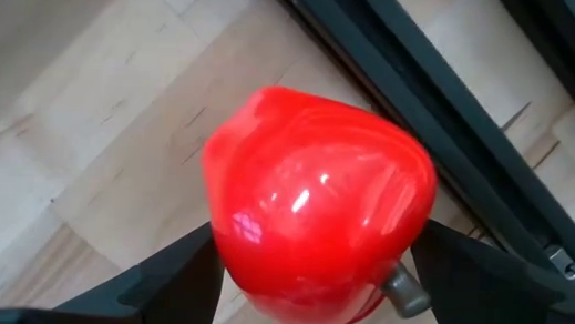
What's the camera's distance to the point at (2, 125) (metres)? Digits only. 0.116
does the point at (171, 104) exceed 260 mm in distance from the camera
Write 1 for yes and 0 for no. 0
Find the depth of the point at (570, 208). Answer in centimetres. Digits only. 13.3
